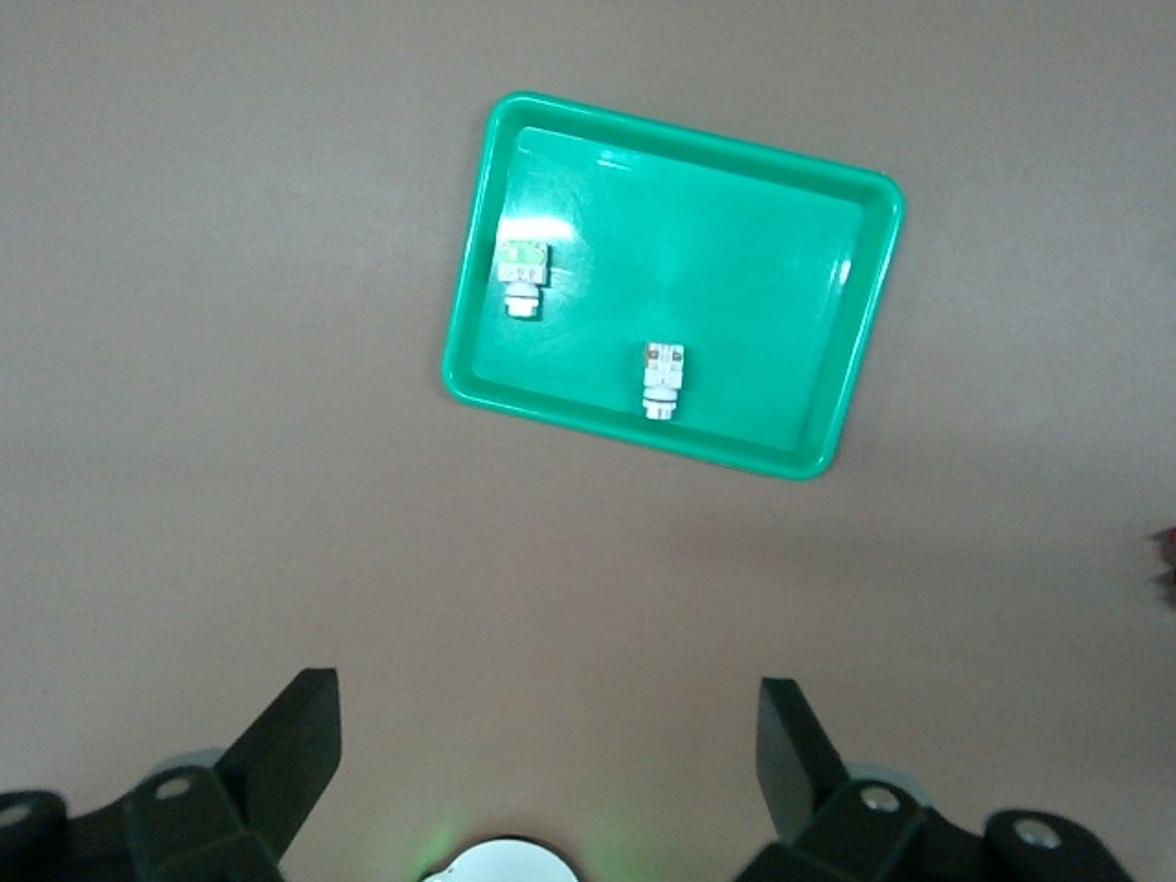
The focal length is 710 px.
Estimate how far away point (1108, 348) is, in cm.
59.4
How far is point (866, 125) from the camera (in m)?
0.569
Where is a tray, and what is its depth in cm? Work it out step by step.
Position in the image: (737, 252)
Opposite edges: (468, 241), (867, 334)
Span in pixels = √((867 - 468)² + (334 - 241)²) = 410 px
True span ≈ 33.3 cm
Distance = focal length · true span / span in pixels = 710 · 33.3 / 410 = 57.7 cm
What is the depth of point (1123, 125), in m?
0.561
